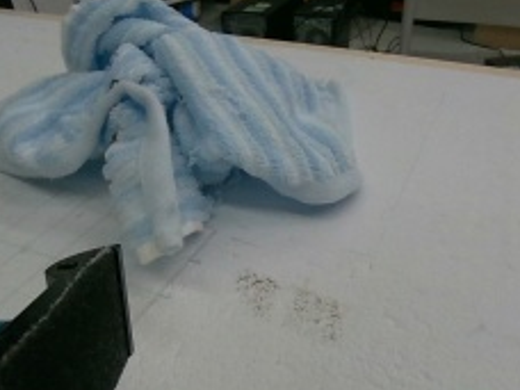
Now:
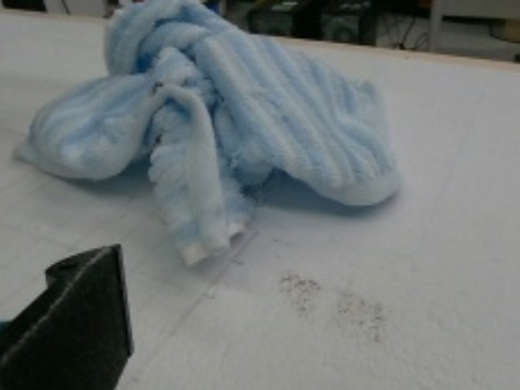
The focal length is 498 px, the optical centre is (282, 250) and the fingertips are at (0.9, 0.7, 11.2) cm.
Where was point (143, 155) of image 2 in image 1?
[99, 153]
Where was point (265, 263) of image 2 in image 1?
[223, 262]
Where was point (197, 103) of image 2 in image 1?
[152, 100]
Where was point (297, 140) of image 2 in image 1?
[255, 137]
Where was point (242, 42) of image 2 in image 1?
[202, 39]
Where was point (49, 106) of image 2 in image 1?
[3, 102]
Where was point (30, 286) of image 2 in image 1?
out of view
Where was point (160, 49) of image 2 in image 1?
[118, 45]
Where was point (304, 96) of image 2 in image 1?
[263, 94]
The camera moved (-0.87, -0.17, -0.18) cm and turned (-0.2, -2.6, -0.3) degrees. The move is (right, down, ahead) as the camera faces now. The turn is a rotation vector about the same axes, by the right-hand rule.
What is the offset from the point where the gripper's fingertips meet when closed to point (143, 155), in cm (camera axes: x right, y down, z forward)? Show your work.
Match in image 1: (99, 153)
Lens distortion: small
With the camera's turn undone = (99, 153) rotated by (0.2, 2.6, 0.3) degrees = (125, 152)
Disparity in x = 125 - 143 = -18 px
Pixels from centre = 125 - 282 = -157 px
Depth = (focal length * move right - pixels from centre * move ahead) / disparity = (498 * (-0.87) - (-157) * (-0.18)) / (-18) = (-433.26 - 28.26) / (-18) = -461.52 / (-18) = 25.6 cm
Right of the camera = (x - centre x) * depth / focal length = (143 - 282) * 25.6 / 498 = -7.1 cm
Down from the camera = (y - centre y) * depth / focal length = (155 - 250) * 25.6 / 498 = -4.9 cm
From the fingertips = (right, down, depth) - fingertips = (-7.1, -4.9, 25.6) - (0.9, 0.7, 11.2) = (-8.0, -5.6, 14.4) cm
Is that point where the fingertips would close? no
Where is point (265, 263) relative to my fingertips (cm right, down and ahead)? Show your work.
Match in image 1: (223, 262)
Lens distortion: small
With the camera's turn undone = (223, 262) rotated by (0.2, 2.6, 0.3) degrees = (246, 260)
Disparity in x = 246 - 265 = -19 px
Pixels from centre = 246 - 282 = -36 px
Depth = (focal length * move right - pixels from centre * move ahead) / disparity = (498 * (-0.87) - (-36) * (-0.18)) / (-19) = (-433.26 - 6.48) / (-19) = -439.74 / (-19) = 23.1 cm
Right of the camera = (x - centre x) * depth / focal length = (265 - 282) * 23.1 / 498 = -0.8 cm
Down from the camera = (y - centre y) * depth / focal length = (263 - 250) * 23.1 / 498 = 0.6 cm
From the fingertips = (right, down, depth) - fingertips = (-0.8, 0.6, 23.1) - (0.9, 0.7, 11.2) = (-1.7, -0.1, 11.9) cm
Is that point where the fingertips would close? no
